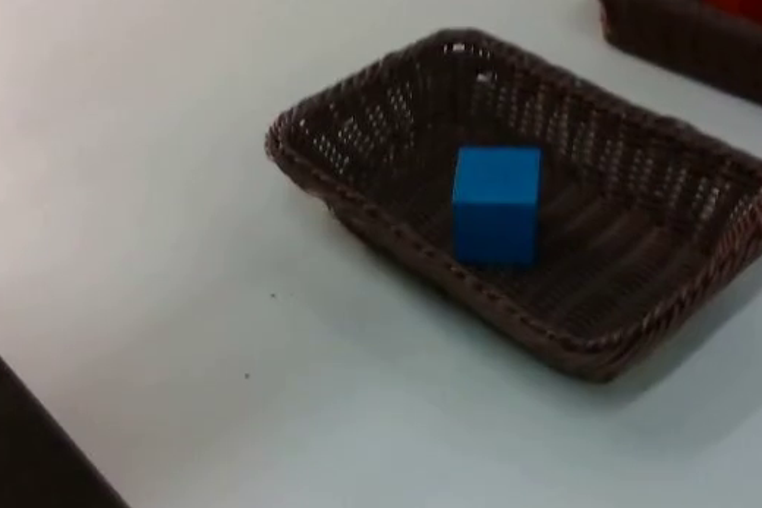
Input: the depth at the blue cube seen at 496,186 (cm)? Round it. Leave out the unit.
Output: 52
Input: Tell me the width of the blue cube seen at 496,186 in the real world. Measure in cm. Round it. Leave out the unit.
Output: 5
